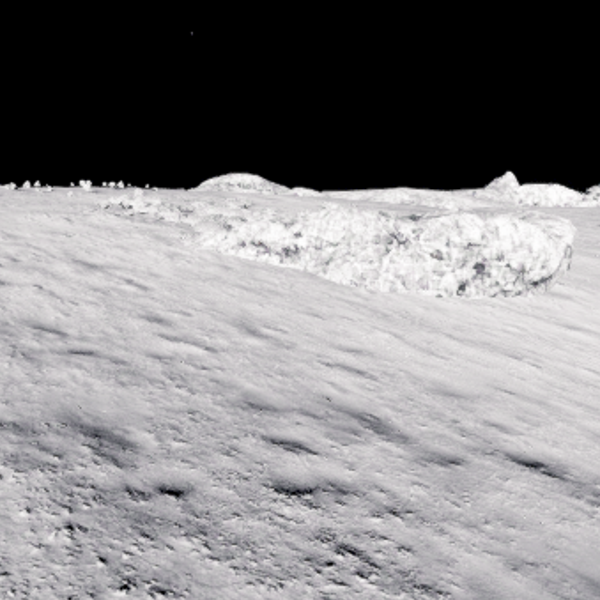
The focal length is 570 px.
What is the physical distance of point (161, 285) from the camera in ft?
47.0

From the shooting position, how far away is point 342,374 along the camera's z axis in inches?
430

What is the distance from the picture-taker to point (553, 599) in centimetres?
591

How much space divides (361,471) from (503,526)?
61.1 inches

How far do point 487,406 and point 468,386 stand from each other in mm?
808

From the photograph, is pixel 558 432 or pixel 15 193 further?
pixel 15 193

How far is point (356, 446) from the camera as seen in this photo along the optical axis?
8135 mm

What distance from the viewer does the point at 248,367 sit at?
10.3m

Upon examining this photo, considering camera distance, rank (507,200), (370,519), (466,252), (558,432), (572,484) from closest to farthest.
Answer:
(370,519) → (572,484) → (558,432) → (466,252) → (507,200)

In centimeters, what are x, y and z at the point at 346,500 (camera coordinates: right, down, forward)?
(43, 207, 670)

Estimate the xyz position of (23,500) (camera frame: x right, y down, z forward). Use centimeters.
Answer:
(-251, 176, 519)

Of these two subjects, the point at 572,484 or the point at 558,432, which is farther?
the point at 558,432

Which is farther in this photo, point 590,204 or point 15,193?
point 590,204

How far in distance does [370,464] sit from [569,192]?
39.1m

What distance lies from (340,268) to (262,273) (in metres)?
2.41

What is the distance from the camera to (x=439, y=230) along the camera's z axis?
18.2 meters

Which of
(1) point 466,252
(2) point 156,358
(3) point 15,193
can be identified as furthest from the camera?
(3) point 15,193

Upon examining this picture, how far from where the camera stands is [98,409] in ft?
24.3

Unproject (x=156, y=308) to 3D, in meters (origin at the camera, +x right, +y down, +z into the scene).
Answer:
(-3.25, 0.14, 12.54)

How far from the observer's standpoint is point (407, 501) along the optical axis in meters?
6.99

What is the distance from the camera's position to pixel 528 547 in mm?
6708

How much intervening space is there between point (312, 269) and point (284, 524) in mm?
12578

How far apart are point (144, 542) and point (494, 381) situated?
8.95 m
